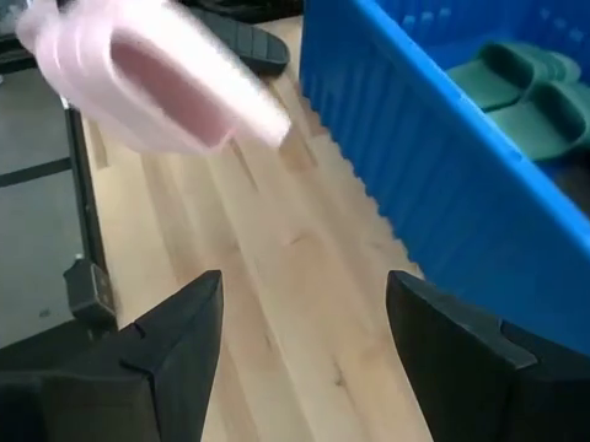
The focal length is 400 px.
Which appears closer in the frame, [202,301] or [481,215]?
[202,301]

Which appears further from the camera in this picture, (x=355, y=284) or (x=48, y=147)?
(x=48, y=147)

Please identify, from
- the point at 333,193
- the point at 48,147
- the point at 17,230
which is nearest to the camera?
the point at 333,193

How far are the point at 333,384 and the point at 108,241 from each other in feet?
0.923

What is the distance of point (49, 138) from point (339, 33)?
1.582 meters

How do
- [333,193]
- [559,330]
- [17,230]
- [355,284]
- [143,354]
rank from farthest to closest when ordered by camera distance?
[17,230] > [333,193] > [355,284] > [559,330] > [143,354]

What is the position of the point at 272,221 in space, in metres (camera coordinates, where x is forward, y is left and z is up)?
(0.462, 0.027, -0.001)

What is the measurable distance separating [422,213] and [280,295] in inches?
6.38

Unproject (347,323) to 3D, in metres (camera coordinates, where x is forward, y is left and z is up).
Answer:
(0.401, -0.051, -0.102)

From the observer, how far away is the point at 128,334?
68 millimetres

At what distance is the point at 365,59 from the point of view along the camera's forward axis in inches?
15.25

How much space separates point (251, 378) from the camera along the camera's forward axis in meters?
0.365

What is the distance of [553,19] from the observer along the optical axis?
0.618 metres

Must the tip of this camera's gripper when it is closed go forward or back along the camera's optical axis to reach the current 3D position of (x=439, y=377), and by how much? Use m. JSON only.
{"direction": "back", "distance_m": 0.026}

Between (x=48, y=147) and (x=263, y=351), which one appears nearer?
(x=263, y=351)

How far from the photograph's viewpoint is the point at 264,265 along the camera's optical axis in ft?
1.411

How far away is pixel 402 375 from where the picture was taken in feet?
1.234

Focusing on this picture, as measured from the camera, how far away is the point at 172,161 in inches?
19.73

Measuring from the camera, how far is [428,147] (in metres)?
0.340

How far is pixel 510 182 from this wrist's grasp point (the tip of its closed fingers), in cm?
20.2

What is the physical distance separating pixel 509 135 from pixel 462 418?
516 mm

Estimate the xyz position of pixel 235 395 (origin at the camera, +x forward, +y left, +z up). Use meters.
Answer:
(0.357, 0.054, -0.157)

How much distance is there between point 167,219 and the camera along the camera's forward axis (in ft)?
1.489

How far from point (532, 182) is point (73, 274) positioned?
369 mm

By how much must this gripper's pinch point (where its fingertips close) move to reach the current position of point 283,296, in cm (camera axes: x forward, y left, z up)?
(30.2, 1.8, -5.9)

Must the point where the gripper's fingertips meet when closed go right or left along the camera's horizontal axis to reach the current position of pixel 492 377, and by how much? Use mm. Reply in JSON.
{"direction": "right", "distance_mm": 27}

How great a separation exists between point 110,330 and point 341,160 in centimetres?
33.3
